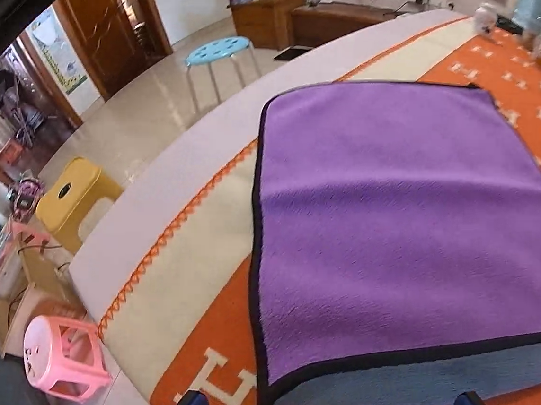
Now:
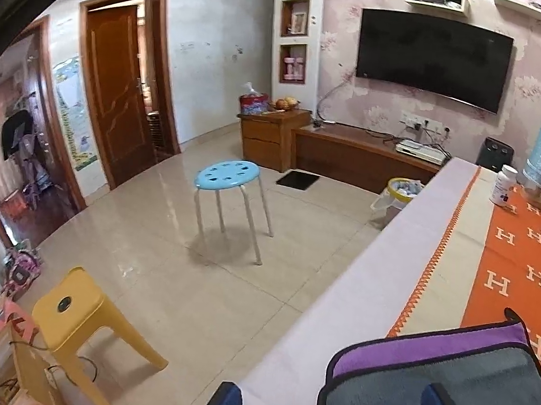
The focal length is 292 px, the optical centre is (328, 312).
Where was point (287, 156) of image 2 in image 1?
[283, 35]
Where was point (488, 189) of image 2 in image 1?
[470, 25]
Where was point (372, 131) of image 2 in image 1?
[372, 7]
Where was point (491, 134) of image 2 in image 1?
[499, 12]
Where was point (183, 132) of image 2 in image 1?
[173, 34]
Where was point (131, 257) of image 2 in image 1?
[131, 148]
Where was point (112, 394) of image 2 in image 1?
hidden
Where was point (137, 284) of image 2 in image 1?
[139, 168]
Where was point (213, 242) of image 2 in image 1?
hidden
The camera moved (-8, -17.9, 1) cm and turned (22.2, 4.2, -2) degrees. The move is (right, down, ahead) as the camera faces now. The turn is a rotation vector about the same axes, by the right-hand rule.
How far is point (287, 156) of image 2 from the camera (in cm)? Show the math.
Match in image 1: (283, 35)
Lens distortion: too large to triangulate
Estimated depth ~ 211.0 cm
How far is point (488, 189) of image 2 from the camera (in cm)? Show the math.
Match in image 1: (470, 25)
Lens distortion: too large to triangulate
Estimated depth ~ 65.3 cm
